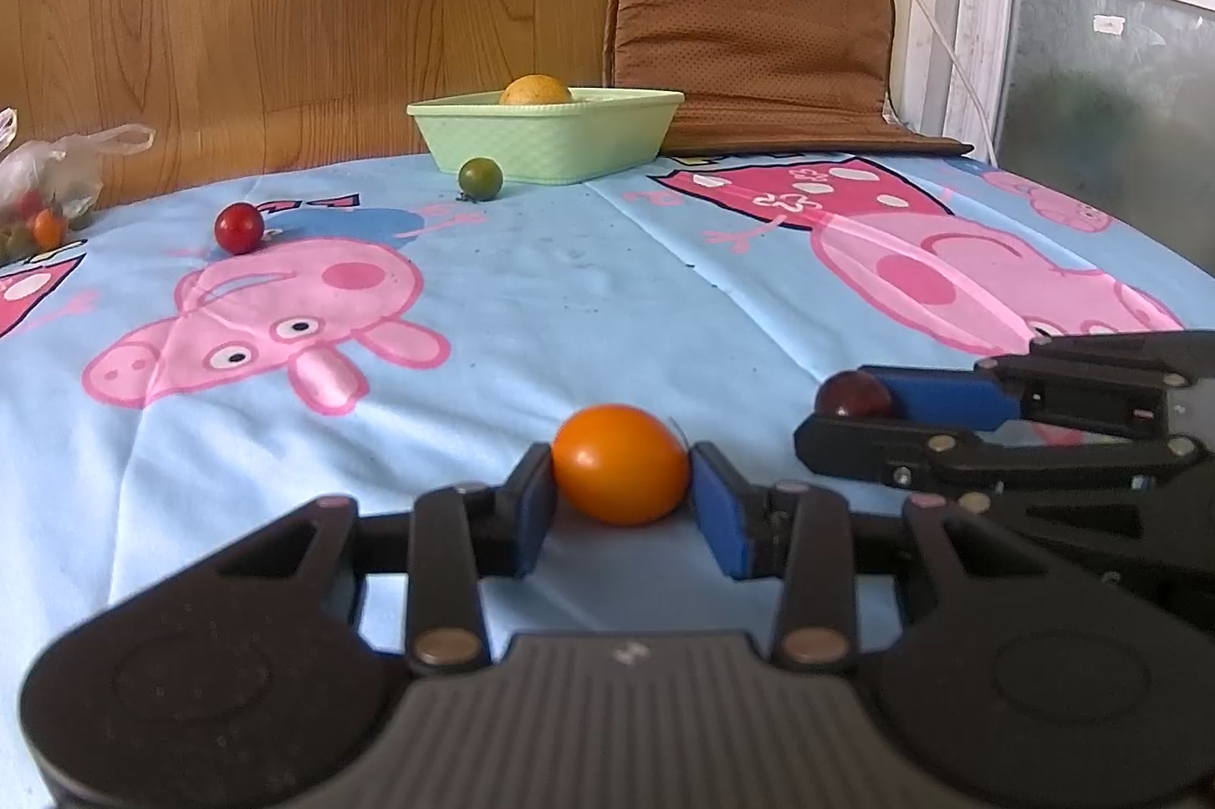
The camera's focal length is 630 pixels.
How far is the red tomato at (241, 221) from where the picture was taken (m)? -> 0.288 meters
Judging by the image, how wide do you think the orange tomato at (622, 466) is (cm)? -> 3.2 centimeters
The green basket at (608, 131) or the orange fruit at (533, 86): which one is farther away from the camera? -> the orange fruit
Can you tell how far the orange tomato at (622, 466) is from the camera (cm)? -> 13.6 centimeters
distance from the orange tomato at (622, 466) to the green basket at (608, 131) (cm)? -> 31.5 centimeters
